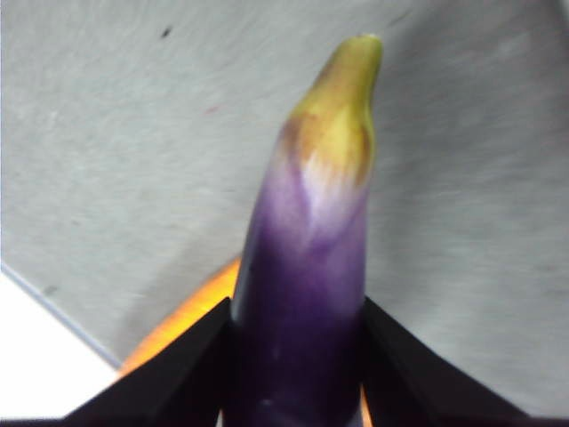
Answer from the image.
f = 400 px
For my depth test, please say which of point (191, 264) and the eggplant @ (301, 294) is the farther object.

point (191, 264)

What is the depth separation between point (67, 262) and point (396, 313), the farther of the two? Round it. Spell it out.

four centimetres

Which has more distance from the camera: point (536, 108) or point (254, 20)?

point (536, 108)

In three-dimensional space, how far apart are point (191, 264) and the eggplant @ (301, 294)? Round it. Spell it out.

seventeen centimetres

